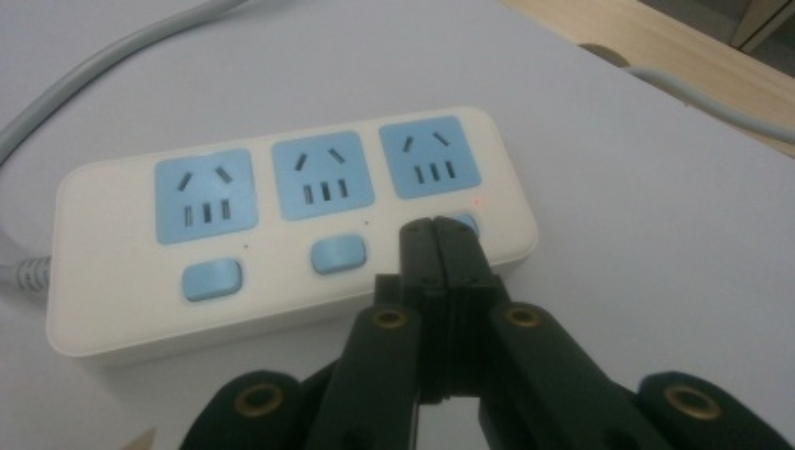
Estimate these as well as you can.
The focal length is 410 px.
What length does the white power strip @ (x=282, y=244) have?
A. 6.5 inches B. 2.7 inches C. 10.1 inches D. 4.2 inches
A. 6.5 inches
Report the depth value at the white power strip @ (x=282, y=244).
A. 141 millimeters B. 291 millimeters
A. 141 millimeters
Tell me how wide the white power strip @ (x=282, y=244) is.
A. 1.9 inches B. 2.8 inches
B. 2.8 inches
